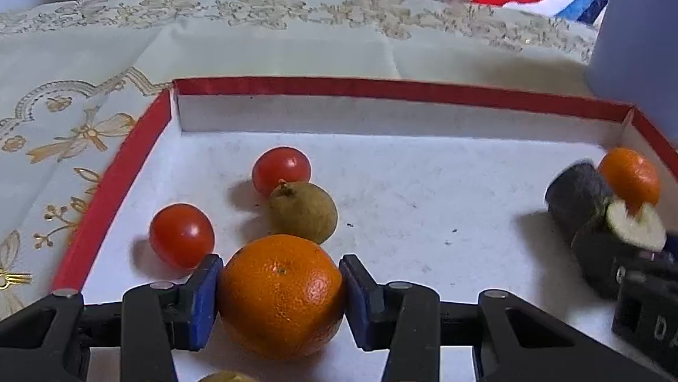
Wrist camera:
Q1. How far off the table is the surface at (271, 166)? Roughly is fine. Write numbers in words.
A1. Two centimetres.

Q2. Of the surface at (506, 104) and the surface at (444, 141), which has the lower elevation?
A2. The surface at (444, 141).

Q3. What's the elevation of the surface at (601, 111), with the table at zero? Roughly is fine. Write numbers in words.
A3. Three centimetres.

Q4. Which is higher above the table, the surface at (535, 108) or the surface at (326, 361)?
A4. The surface at (535, 108).

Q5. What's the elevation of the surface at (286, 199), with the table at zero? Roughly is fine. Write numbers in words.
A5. Two centimetres.

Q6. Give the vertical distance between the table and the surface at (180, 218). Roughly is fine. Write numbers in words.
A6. Two centimetres.

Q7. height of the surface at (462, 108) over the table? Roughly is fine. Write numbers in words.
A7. Two centimetres.

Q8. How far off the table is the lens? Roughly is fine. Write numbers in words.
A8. Fifteen centimetres.

